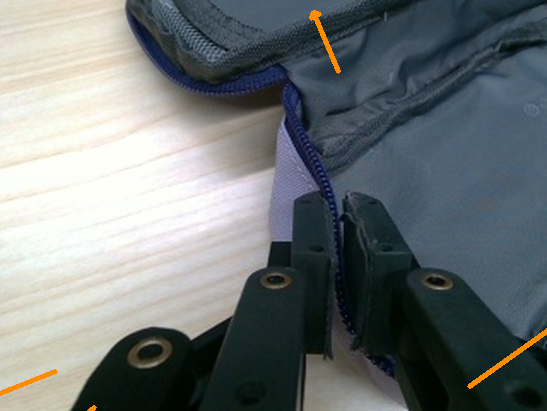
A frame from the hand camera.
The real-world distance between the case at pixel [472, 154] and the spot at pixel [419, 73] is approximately 3.8cm.
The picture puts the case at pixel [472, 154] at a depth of 13.4cm.
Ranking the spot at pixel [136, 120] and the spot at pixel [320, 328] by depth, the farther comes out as the spot at pixel [136, 120].
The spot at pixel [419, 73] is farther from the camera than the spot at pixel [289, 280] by 7.0cm.
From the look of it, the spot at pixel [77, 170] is 14.5cm from the camera.
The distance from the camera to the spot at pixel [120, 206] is 14.0cm.
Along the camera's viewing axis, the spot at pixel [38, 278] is 12.9cm out.
